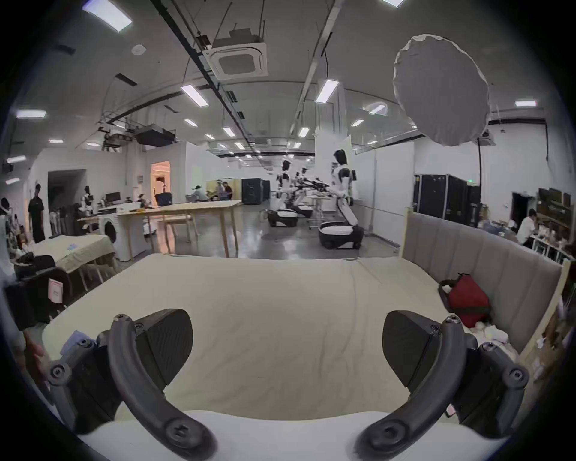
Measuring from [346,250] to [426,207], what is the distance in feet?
8.972

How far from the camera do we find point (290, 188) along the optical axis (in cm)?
374.4

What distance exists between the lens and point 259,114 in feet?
23.503

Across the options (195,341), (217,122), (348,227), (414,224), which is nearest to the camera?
(195,341)

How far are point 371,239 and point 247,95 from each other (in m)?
7.193

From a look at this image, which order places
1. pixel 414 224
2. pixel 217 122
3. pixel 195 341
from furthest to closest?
pixel 217 122, pixel 414 224, pixel 195 341

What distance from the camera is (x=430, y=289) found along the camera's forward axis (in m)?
0.651

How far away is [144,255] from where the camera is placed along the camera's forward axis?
6.757ft

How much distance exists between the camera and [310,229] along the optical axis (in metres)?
3.787

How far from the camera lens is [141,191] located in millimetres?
5619

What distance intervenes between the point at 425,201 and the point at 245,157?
24.780ft

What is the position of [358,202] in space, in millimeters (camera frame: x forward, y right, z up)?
(3722, 1645, 669)

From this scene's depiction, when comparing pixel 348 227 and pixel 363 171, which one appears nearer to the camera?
pixel 348 227

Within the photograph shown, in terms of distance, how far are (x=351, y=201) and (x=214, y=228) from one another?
3.196 metres

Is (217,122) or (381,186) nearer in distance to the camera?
(381,186)

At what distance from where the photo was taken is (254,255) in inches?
93.98

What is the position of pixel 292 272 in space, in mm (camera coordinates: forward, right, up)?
(960, 28, -237)

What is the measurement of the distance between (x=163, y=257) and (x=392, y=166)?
3413mm

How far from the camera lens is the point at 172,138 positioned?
17.521ft

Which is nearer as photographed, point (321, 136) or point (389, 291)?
point (389, 291)

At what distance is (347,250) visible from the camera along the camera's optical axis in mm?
2549

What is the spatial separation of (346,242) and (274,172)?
6417 mm

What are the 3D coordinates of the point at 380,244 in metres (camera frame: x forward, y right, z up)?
(2.762, 1.656, -0.244)
